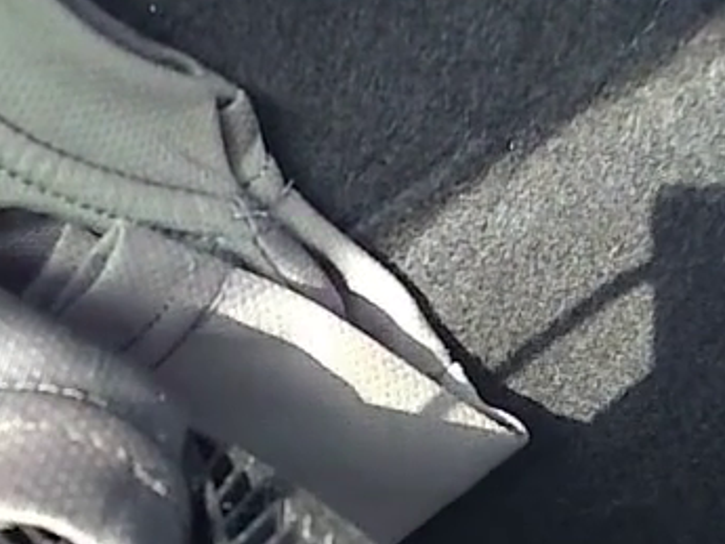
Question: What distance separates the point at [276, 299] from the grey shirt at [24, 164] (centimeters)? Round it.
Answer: About 5 cm, straight-line.

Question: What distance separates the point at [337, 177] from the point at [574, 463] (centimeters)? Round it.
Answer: About 7 cm, straight-line.

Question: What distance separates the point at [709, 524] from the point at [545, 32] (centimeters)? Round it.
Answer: About 10 cm, straight-line.

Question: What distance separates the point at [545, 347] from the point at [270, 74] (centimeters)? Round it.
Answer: About 7 cm, straight-line.

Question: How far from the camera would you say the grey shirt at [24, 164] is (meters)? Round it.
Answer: It's 0.14 m away.

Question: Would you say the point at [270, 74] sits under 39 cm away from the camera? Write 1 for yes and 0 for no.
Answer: 1

